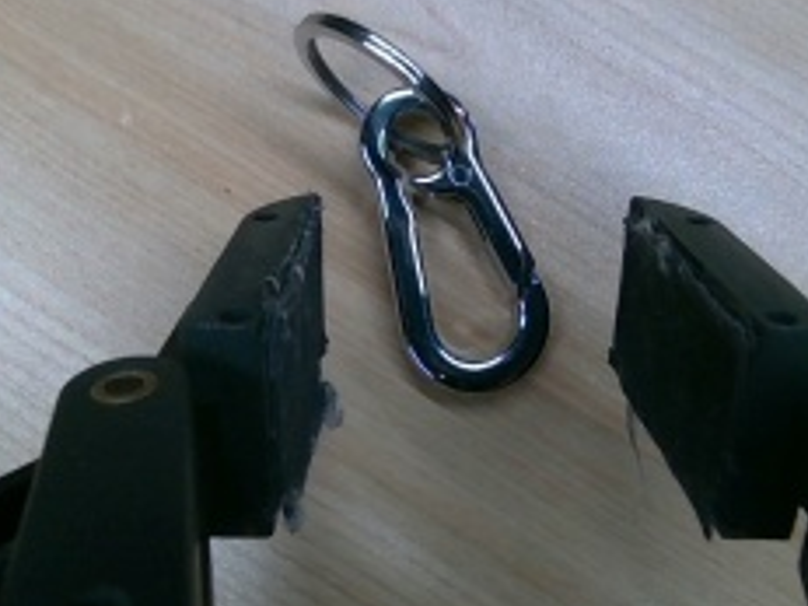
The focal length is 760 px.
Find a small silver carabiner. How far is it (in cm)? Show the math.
Location: (459, 183)
Opposite edges: (371, 33), (499, 382)
Size in pixels = sqrt((499 - 371)**2 + (382 - 33)**2) = 372 px
Real size ~ 6.0 cm
Distance = focal length * real size / size in pixels = 760 * 6.0 / 372 = 12.3 cm
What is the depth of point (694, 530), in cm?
11.9
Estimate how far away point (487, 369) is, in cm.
11.8
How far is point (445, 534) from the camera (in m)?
0.117
